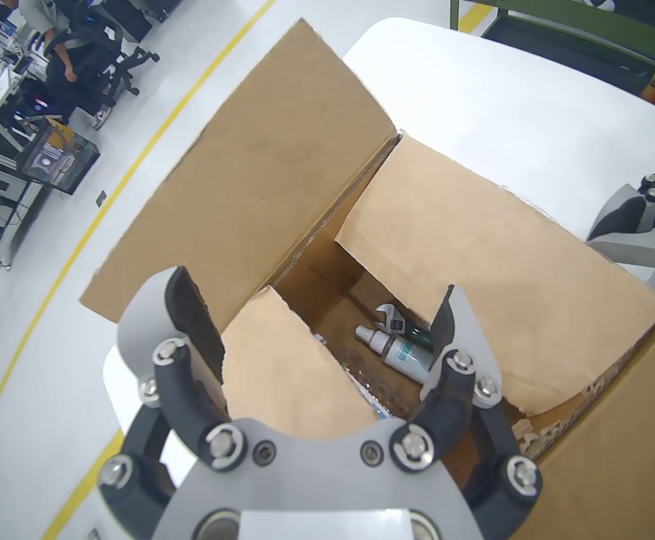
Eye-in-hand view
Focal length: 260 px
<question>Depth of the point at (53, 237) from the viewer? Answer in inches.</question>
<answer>77.7</answer>
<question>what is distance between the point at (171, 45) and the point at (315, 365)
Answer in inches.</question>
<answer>120.4</answer>
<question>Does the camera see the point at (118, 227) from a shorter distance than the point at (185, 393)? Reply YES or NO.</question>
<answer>NO.</answer>
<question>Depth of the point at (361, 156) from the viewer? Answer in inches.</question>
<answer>9.0</answer>
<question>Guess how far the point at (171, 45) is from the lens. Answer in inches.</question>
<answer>80.6</answer>
